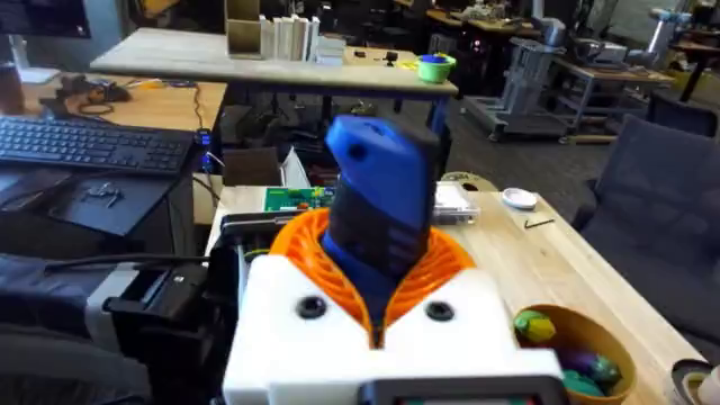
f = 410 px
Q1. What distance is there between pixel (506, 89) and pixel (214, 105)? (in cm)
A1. Around 302 cm.

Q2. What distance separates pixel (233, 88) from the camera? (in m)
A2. Depth: 1.77 m.

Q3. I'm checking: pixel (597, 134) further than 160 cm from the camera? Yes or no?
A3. Yes

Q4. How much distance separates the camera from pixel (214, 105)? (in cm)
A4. The depth is 150 cm.

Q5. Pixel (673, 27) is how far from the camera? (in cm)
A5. 357 cm or so.

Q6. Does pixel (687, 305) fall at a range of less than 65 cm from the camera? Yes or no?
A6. No

